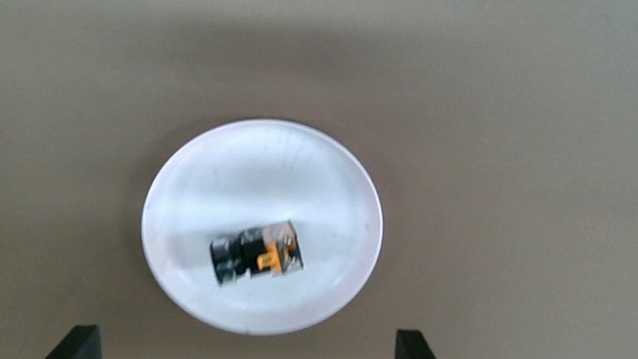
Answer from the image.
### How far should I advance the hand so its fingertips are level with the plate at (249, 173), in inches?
9.1 inches

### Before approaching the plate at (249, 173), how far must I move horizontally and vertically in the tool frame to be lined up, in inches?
left 0.6 inches; up 0.9 inches

